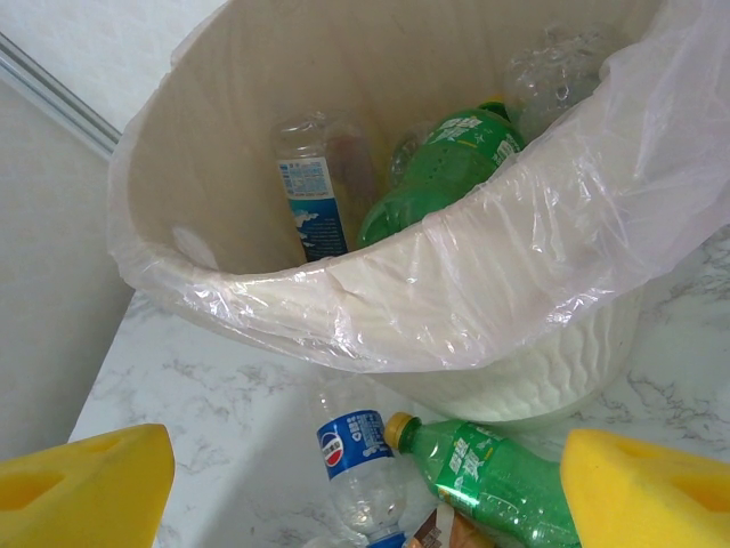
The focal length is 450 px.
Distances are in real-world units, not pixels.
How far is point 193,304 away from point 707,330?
36.4cm

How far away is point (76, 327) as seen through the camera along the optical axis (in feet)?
2.34

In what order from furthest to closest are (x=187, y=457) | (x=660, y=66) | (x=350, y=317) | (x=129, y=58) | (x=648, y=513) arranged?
(x=129, y=58) > (x=187, y=457) > (x=350, y=317) > (x=660, y=66) > (x=648, y=513)

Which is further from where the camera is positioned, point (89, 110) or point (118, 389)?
point (89, 110)

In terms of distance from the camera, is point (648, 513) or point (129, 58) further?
point (129, 58)

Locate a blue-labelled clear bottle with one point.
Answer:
[359, 458]

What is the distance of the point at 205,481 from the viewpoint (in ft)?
1.57

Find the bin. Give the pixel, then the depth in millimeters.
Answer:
[513,344], 147 millimeters

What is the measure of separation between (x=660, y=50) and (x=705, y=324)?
1.032 ft

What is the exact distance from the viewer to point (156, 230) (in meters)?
0.21

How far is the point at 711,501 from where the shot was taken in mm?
71

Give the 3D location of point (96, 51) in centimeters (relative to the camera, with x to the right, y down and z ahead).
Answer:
(-37.5, -31.6, 62.2)

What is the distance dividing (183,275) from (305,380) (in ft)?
1.13

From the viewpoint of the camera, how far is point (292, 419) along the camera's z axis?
0.47 metres

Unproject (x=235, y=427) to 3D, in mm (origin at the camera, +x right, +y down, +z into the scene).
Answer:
(-144, 166, 497)

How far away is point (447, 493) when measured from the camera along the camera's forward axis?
1.030 ft

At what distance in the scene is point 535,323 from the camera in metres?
0.14

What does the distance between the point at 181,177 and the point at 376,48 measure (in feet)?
0.56

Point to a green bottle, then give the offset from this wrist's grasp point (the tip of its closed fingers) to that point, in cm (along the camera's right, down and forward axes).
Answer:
(491, 481), offset (8.4, 10.0, 20.6)

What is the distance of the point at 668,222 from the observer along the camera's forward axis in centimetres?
10.7
